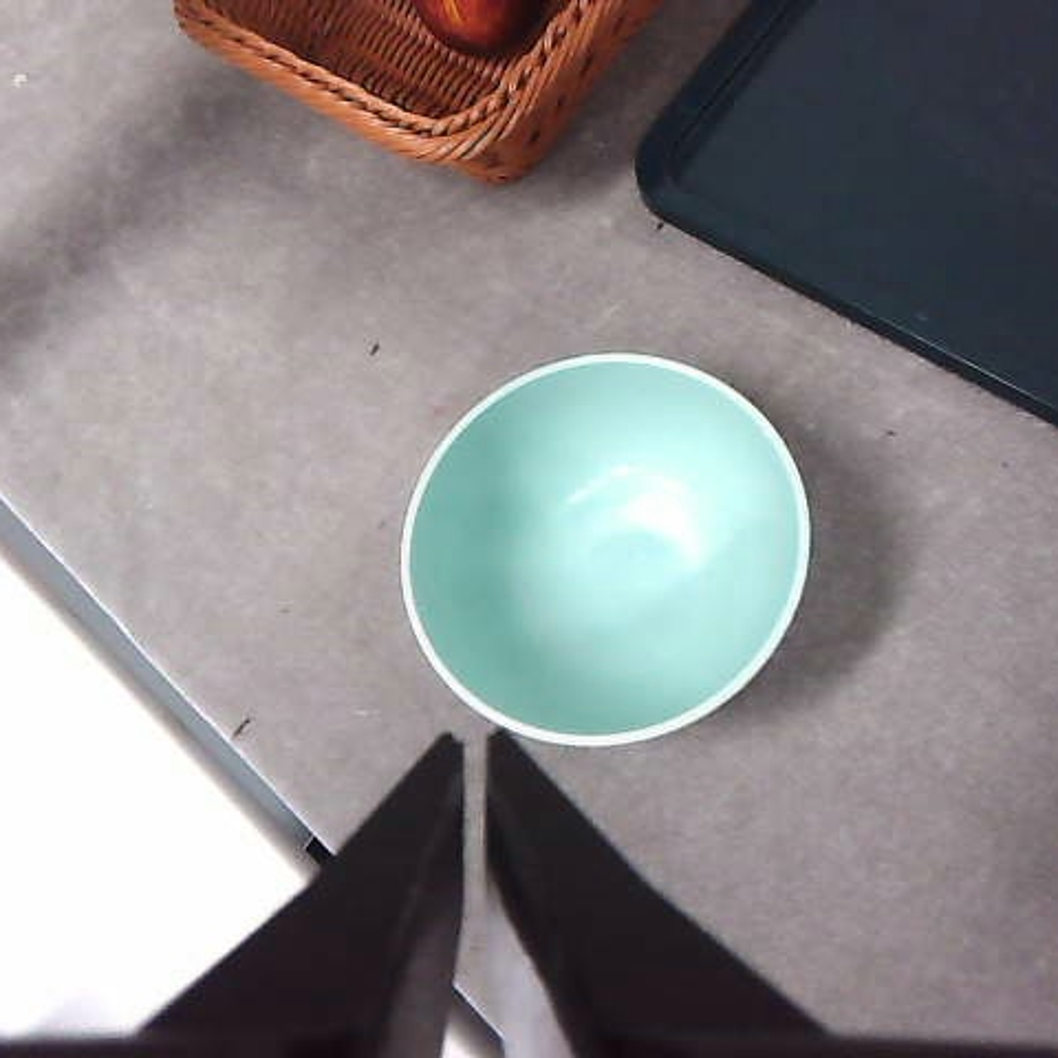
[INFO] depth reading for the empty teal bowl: 341 mm
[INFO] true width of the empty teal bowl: 117 mm
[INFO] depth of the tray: 340 mm
